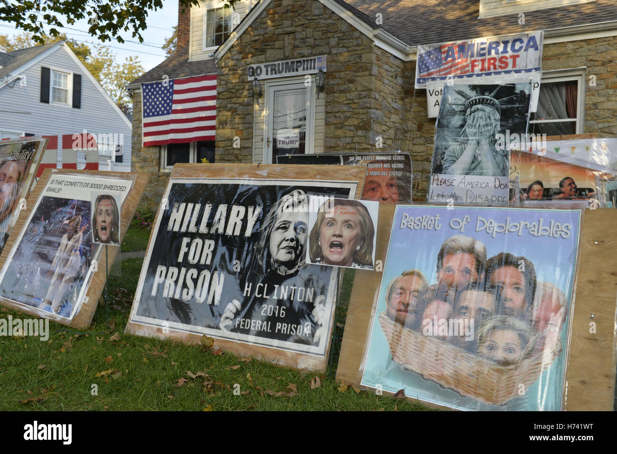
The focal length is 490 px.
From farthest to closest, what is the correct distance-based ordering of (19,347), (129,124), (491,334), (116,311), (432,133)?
(129,124), (432,133), (116,311), (19,347), (491,334)

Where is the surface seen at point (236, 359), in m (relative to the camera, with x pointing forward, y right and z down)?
(4.06, -0.60, 1.09)

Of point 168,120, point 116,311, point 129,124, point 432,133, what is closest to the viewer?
point 116,311

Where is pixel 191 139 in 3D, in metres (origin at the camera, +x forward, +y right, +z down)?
(14.55, -3.46, -2.58)

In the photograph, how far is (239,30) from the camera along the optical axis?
37.2 feet

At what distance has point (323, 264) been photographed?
3.77 m

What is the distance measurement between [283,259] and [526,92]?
387 centimetres

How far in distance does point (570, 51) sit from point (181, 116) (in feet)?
33.7

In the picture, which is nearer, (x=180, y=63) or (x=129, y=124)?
(x=180, y=63)

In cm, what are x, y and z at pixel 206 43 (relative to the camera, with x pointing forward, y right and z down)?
(1599, -332, -595)

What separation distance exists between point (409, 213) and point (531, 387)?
151 cm

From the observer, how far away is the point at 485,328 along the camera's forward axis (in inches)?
128

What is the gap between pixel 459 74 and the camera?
1027 cm

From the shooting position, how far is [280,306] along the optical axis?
4.12 meters

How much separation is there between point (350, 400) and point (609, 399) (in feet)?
5.09

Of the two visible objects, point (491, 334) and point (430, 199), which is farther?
point (430, 199)

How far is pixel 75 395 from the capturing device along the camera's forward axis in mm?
3543

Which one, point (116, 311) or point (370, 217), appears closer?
point (370, 217)

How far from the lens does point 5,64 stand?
23.0m

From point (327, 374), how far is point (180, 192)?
8.15 ft

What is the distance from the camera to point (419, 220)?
12.6 feet

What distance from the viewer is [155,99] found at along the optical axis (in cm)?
1530

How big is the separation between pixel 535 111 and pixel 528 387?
8.34 m
